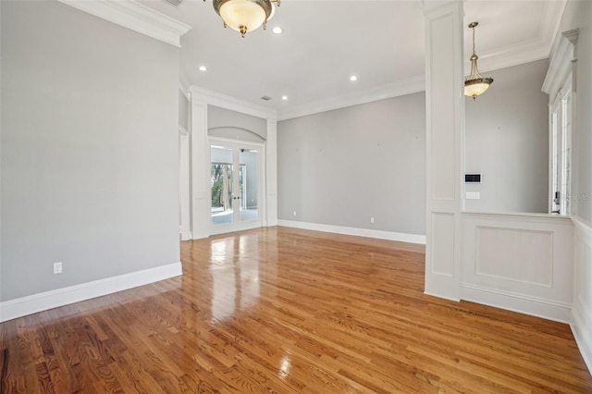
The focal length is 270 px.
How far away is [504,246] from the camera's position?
9.46 ft

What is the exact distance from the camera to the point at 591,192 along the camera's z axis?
6.92ft

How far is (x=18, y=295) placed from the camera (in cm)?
273

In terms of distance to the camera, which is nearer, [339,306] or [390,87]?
[339,306]

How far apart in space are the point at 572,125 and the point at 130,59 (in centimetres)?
508

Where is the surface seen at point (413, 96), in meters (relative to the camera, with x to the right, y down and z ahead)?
(2.57, -2.20, 5.94)

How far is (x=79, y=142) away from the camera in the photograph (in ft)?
10.2

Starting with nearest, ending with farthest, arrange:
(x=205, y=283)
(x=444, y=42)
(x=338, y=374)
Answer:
(x=338, y=374) < (x=444, y=42) < (x=205, y=283)

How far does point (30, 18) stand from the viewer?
2779 mm

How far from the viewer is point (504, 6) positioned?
11.4ft

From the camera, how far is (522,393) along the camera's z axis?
1680 millimetres

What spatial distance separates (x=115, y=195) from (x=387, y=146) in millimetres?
5431

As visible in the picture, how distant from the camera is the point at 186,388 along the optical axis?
1741mm

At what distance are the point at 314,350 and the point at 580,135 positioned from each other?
120 inches

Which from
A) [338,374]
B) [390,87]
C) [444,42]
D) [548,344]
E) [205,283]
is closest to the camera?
[338,374]

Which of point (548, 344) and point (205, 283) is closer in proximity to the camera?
point (548, 344)

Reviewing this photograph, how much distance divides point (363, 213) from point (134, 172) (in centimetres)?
506

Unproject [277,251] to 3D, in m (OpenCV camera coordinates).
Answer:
(-0.36, 1.07, 5.36)

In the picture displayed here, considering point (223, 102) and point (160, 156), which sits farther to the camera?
point (223, 102)

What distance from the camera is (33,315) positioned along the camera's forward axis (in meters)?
2.76

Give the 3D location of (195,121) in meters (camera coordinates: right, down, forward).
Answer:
(-2.42, -1.82, 6.51)

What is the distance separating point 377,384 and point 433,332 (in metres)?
0.92

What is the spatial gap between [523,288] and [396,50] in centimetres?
391
